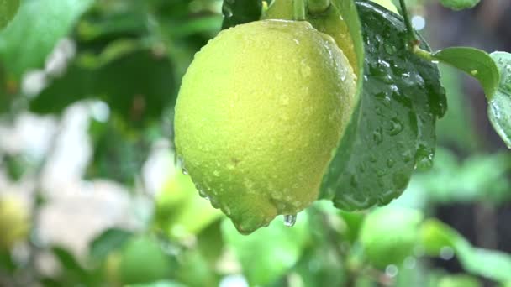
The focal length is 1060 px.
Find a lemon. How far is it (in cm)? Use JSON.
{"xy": [262, 117], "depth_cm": 41.3}
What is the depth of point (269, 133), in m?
0.413
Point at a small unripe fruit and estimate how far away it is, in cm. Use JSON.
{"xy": [390, 235], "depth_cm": 81.1}
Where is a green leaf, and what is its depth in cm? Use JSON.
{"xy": [472, 65], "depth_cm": 42.4}
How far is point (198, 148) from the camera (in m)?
0.426
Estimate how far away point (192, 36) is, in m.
0.926
